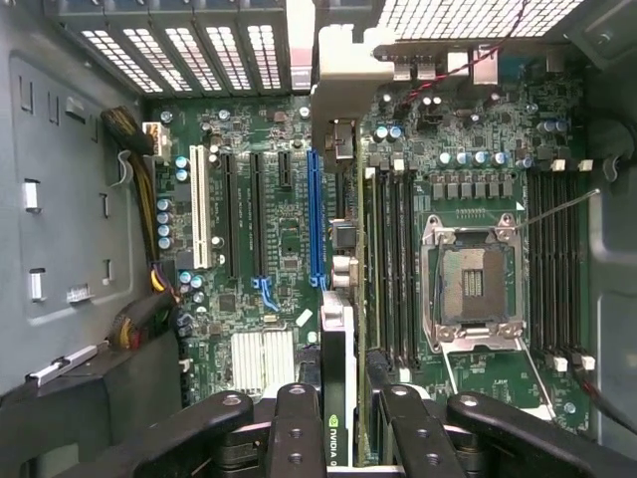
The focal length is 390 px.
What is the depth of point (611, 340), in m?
0.28
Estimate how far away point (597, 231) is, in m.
0.29
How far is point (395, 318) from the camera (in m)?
0.29
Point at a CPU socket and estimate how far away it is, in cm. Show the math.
Position in the image: (472, 296)
Endpoints: (470, 226), (473, 348)
Size in the image = sqrt((473 - 470)**2 + (348 - 226)**2) = 122 px
Real size ~ 8.9 cm
Depth = focal length * real size / size in the image = 390 * 8.9 / 122 = 28.5 cm
